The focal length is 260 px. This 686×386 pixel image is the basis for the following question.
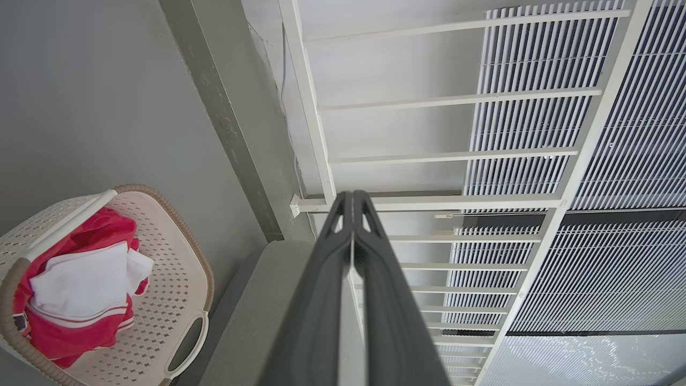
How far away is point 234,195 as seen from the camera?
80.1 cm

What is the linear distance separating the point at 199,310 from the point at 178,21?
0.612m

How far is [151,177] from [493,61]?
91.3 cm

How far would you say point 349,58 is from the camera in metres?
0.937

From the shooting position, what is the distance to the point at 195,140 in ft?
2.135

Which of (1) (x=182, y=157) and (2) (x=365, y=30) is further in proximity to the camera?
(2) (x=365, y=30)

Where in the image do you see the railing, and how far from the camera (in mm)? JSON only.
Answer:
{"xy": [455, 155], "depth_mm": 835}

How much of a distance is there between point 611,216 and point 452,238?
61.4 centimetres

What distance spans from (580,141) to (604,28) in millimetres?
306

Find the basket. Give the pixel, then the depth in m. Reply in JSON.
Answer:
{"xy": [165, 252], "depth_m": 0.471}

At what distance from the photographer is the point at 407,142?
1100mm

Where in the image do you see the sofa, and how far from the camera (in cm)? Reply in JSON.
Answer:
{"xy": [252, 322], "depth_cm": 57.2}

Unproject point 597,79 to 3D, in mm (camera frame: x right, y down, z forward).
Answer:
(697, -287, 678)

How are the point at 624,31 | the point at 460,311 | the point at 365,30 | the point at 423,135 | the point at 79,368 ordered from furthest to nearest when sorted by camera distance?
the point at 460,311, the point at 423,135, the point at 365,30, the point at 624,31, the point at 79,368

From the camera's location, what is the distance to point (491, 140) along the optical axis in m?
0.833

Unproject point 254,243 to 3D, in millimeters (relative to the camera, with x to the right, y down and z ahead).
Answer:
(-302, 204, 909)

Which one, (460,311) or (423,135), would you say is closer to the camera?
(423,135)

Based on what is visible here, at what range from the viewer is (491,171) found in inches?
36.13

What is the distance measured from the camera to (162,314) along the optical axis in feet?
1.491

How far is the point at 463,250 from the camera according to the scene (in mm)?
1144

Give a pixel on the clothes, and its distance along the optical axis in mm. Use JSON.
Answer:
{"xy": [81, 284], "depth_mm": 334}
